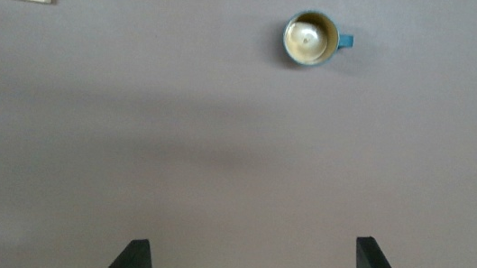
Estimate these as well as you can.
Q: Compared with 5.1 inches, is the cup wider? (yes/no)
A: no
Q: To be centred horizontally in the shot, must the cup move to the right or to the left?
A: left
